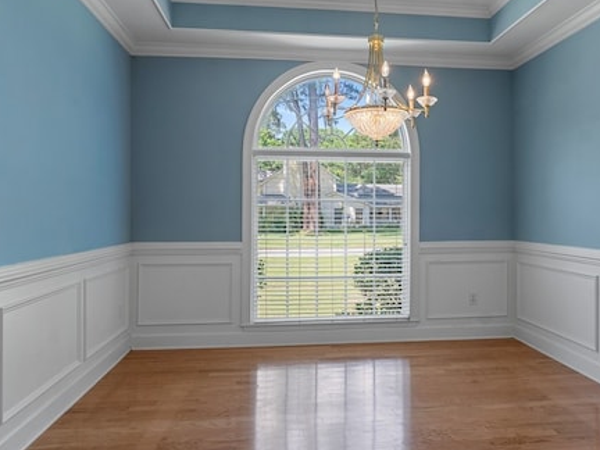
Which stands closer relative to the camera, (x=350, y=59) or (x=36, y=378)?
(x=36, y=378)

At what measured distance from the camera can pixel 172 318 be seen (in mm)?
4454

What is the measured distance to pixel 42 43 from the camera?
2.75 m

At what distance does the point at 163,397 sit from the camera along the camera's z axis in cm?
328

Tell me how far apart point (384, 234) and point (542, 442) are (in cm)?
242

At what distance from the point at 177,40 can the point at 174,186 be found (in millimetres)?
1289

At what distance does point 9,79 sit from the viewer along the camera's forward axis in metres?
2.44

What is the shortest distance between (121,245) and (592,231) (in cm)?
377

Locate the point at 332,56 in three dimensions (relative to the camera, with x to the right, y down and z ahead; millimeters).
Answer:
(311, -1575, 4371)

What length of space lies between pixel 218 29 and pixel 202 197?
4.82 ft

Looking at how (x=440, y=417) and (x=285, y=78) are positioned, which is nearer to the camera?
(x=440, y=417)

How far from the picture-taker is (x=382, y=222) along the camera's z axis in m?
4.57

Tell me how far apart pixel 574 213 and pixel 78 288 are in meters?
3.70

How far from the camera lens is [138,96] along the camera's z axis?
173 inches

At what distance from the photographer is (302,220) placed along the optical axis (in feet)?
14.9

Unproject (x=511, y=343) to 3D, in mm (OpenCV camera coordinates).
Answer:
(1996, 1116, 4332)

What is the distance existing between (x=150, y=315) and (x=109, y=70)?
2.13 metres

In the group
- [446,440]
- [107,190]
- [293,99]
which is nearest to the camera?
[446,440]

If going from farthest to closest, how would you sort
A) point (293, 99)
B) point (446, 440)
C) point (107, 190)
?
point (293, 99) > point (107, 190) > point (446, 440)

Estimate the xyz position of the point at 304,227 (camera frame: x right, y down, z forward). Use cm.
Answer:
(6, 2, 453)

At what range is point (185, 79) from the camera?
4.40 metres

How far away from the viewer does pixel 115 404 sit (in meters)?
3.19
